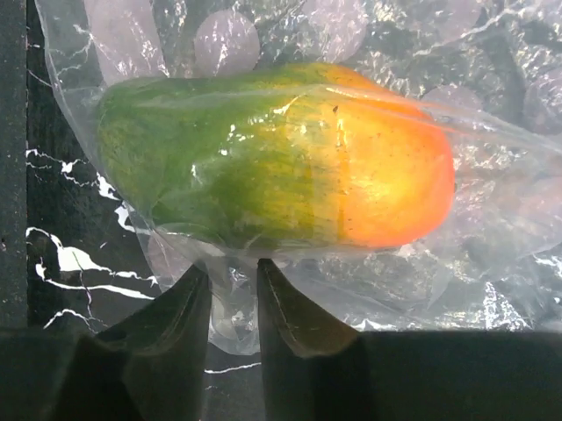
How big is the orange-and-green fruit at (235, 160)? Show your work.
True size ≈ 11.3 cm
Edge pixels: (105, 165), (450, 152)
Apparent size = √((450 − 105)² + (165 − 152)²) = 345 px
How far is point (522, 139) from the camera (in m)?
0.147
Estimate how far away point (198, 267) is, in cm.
13.8
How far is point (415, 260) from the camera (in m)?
0.165
